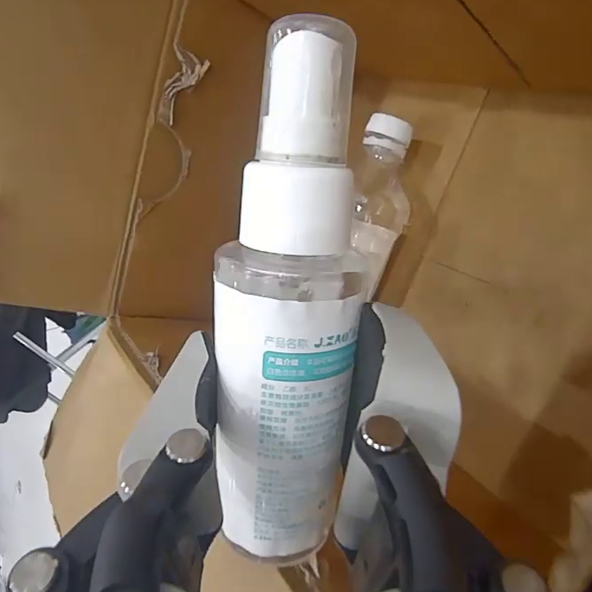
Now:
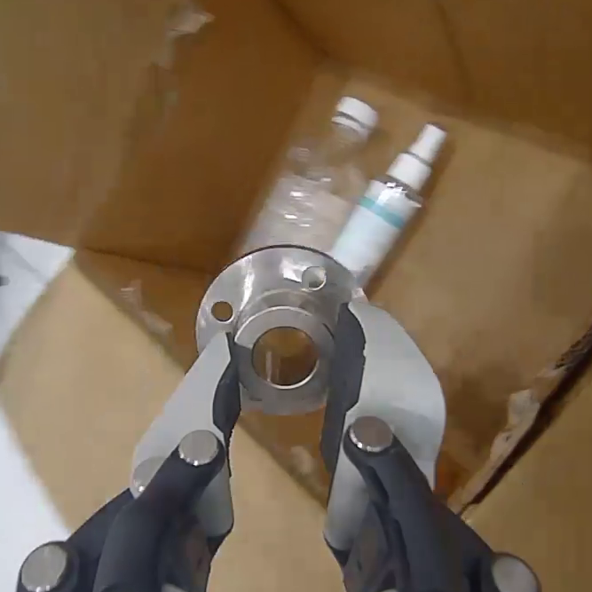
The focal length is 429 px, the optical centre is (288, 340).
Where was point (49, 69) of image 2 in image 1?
[55, 149]
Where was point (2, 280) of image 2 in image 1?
hidden
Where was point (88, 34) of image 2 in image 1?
[87, 107]
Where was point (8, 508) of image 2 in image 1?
hidden
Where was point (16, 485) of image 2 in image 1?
hidden
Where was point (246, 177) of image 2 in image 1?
hidden
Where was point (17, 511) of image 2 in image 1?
hidden
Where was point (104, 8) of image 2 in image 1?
[99, 79]
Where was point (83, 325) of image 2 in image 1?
[108, 397]
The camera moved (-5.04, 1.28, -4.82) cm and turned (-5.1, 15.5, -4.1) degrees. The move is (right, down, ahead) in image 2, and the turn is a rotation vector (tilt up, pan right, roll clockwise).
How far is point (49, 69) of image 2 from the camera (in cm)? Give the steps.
Match in image 1: (55, 149)
Lens distortion: too large to triangulate
Depth by eye ≈ 24.3 cm
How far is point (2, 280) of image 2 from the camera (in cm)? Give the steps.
Match in image 1: hidden, so can't triangulate
Depth by eye ≈ 192.5 cm
